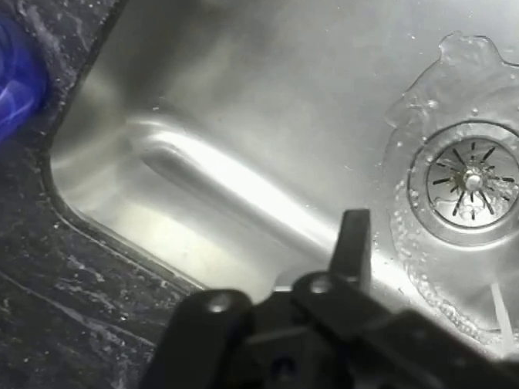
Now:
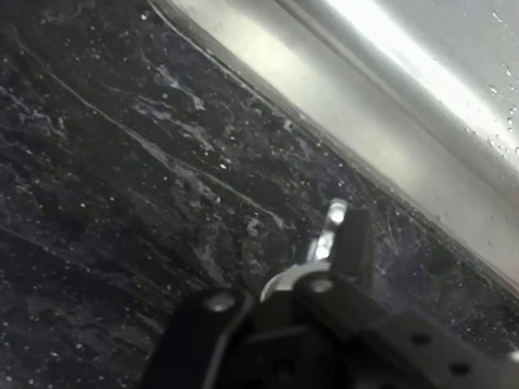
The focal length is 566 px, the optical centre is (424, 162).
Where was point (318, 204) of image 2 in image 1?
hidden
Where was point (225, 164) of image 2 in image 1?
[124, 316]
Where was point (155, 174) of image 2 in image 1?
[75, 331]
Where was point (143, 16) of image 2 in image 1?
[55, 226]
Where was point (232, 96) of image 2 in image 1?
[122, 269]
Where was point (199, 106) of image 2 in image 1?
[100, 279]
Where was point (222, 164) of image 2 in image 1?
[122, 317]
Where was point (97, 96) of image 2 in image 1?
[30, 281]
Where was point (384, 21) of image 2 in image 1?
[260, 183]
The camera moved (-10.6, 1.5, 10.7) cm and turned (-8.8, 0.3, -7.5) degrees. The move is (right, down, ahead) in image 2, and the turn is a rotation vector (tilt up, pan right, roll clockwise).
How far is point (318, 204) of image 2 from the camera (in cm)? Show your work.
Match in image 1: hidden, so can't triangulate
Estimated depth ≈ 25.9 cm
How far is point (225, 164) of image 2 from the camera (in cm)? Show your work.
Match in image 1: (124, 316)
Lens distortion: small
With the camera's turn undone = (124, 316) rotated by (8.8, -0.3, 7.5) degrees = (116, 187)
Disparity in x = 116 - 225 = -109 px
Pixels from centre = 116 - 424 = -308 px
Depth = (focal length · move right - pixels from centre · move ahead) / disparity = (566 · (-10.6) - (-308) · 10.7) / (-109) = (-5999.6 - (-3295.6)) / (-109) = -2704 / (-109) = 24.8 cm
